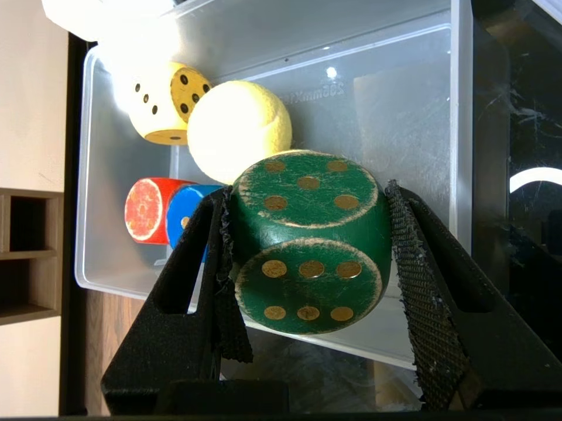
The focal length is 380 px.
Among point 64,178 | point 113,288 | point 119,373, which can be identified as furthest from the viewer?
point 64,178

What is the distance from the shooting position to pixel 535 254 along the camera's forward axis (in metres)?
0.177

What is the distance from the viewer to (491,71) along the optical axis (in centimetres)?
19.1

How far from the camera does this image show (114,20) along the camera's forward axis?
0.989ft

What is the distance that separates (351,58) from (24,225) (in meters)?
1.185

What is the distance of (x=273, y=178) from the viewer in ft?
0.378

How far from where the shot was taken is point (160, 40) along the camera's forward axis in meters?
0.253

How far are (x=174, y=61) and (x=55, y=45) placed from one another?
111.4 cm

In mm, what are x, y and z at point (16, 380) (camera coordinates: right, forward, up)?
(-699, 968, -449)

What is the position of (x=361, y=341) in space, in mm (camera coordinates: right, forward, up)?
(33, 155, -54)

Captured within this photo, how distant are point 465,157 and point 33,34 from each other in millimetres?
1304

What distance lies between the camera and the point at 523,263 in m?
0.180

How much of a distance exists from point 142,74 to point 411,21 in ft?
0.602

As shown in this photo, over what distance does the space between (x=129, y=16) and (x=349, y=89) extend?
0.206 meters

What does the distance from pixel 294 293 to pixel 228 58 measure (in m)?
0.211

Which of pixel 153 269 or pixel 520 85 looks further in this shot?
pixel 153 269

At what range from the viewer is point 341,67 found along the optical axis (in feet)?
0.780

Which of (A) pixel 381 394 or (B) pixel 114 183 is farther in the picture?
(B) pixel 114 183

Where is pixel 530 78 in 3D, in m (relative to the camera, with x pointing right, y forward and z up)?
(0.119, 0.180, 0.063)

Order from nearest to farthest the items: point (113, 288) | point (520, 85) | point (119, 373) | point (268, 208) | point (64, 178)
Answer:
point (119, 373), point (268, 208), point (520, 85), point (113, 288), point (64, 178)

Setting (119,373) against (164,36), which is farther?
(164,36)

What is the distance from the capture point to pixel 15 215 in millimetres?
1064

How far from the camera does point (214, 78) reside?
29.4 centimetres
